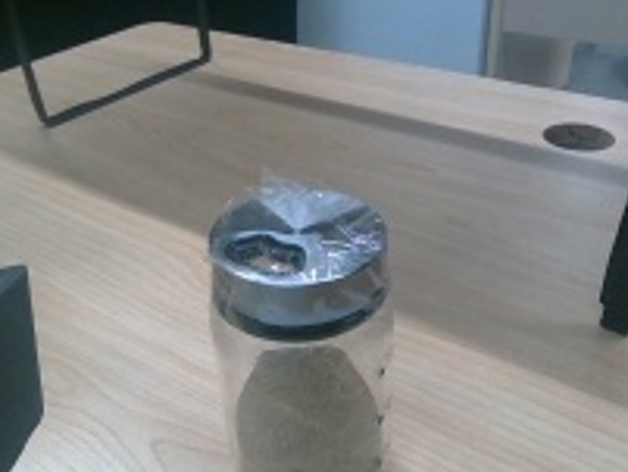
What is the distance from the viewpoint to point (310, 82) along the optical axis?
73.6 cm

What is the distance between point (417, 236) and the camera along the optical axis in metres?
0.461

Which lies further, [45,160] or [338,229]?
[45,160]

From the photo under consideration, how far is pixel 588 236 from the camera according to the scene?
45.3 centimetres

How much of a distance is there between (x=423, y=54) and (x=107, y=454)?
1788 millimetres

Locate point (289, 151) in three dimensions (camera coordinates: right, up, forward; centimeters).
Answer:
(-2.2, 7.2, 58.5)

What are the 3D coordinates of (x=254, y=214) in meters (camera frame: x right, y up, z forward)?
(-0.022, 0.008, 0.250)

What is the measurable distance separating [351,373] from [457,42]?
69.27 inches

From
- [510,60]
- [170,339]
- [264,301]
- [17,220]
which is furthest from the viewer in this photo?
[510,60]

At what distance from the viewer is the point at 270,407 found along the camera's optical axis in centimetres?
24.4

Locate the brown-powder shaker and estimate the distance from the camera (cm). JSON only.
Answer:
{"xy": [304, 354], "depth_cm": 23.0}

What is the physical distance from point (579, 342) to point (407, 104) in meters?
0.357

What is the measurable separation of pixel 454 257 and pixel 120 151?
1.058ft

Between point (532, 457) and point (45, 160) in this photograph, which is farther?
point (45, 160)

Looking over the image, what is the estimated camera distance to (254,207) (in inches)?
9.97

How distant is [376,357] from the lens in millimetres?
246

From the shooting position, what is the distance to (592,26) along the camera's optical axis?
165.2 centimetres

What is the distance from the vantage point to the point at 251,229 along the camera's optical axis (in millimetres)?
243
